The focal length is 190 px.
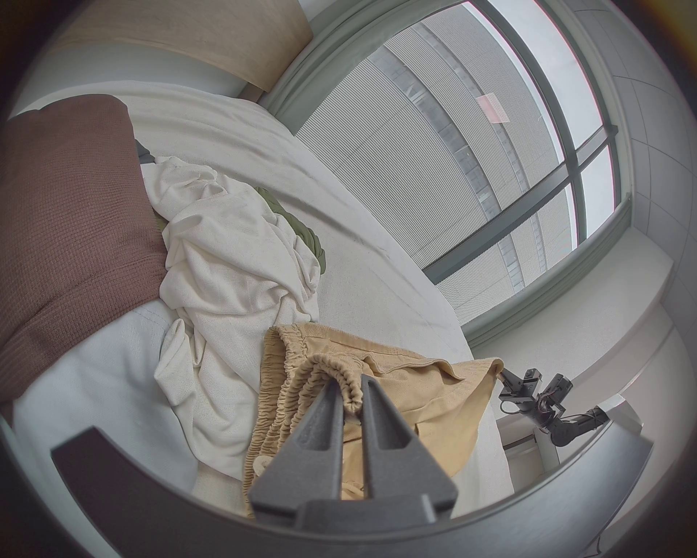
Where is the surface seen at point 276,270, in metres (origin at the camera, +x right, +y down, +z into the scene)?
(-0.061, -0.008, 0.158)

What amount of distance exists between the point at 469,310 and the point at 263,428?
1941 mm

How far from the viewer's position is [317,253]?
27.7 centimetres

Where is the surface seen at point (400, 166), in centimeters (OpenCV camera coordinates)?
(31.7, -67.0, 98.5)

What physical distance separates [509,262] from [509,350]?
85.1 centimetres

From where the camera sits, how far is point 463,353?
826 millimetres

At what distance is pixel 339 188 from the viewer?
2.601 feet

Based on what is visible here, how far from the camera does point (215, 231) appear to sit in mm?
127

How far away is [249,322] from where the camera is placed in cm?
12.8

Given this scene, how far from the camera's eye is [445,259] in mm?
1330

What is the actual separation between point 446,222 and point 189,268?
55.05 inches

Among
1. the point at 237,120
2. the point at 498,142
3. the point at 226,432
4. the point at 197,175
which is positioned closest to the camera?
the point at 226,432

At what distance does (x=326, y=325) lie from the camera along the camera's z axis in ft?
0.80

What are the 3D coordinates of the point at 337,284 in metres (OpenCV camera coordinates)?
(-0.015, 0.009, 0.319)

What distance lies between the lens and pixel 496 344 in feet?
4.94

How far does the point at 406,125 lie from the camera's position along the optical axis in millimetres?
844

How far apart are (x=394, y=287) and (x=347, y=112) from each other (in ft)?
3.25

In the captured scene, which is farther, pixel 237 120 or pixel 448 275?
pixel 448 275

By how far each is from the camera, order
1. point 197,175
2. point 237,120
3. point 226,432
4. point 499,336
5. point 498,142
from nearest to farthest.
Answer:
point 226,432
point 197,175
point 237,120
point 498,142
point 499,336

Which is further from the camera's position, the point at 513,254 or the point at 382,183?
the point at 513,254

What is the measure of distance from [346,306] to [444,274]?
4.076 ft

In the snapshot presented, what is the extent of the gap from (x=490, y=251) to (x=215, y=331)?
1.67 meters

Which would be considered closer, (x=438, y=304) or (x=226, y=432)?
(x=226, y=432)
